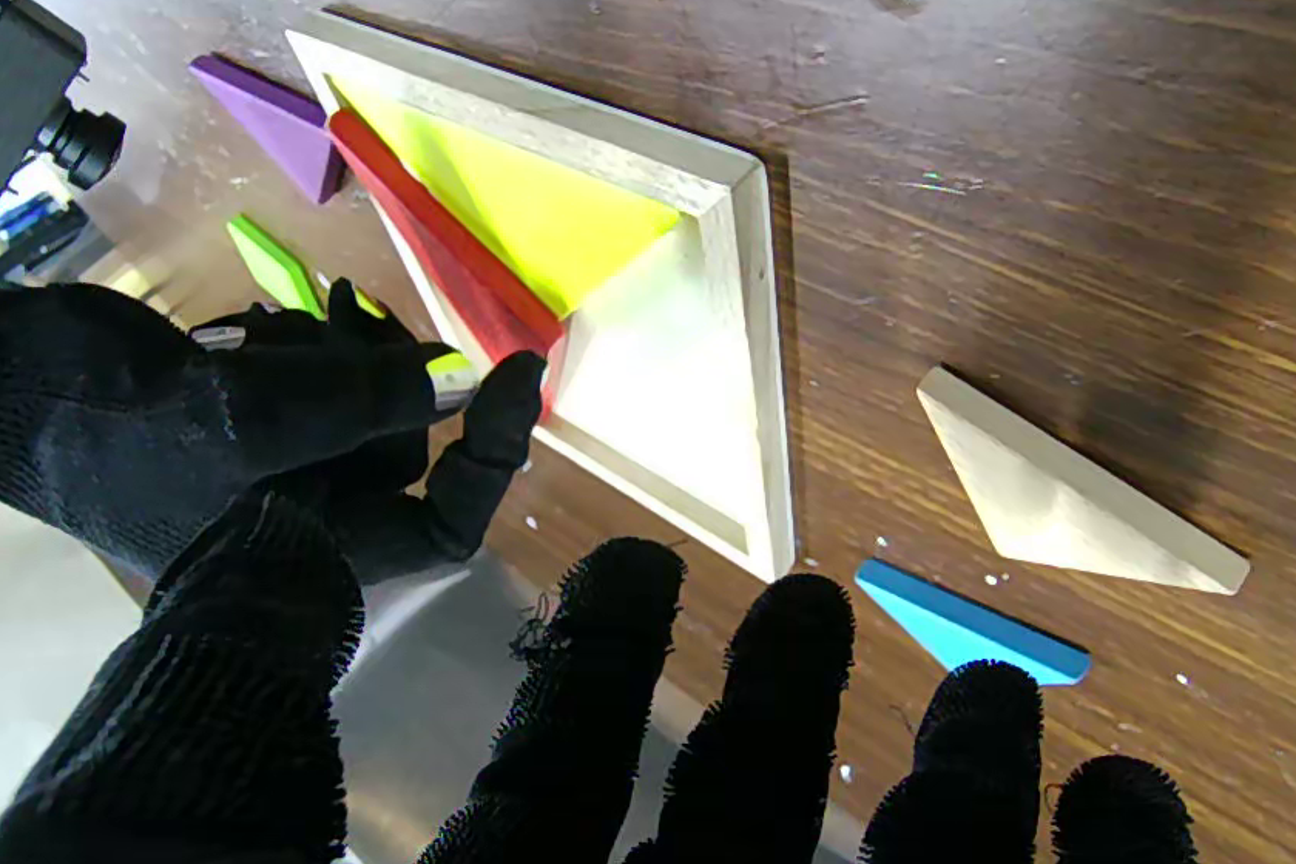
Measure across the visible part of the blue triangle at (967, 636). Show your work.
Real size ≈ 6.7 cm
Edges: (861, 590), (1074, 684)
Size in the image = √((1074 − 861)² + (684 − 590)²) = 233 px
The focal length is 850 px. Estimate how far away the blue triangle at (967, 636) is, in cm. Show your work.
Depth = focal length × real size / size in the image = 850 × 6.7 / 233 = 24.4 cm
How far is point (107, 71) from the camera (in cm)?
43.3
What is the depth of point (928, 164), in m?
0.145
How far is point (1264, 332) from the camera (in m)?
0.126
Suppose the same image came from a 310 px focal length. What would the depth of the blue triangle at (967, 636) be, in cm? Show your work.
Depth = focal length × real size / size in the image = 310 × 6.7 / 233 = 8.9 cm
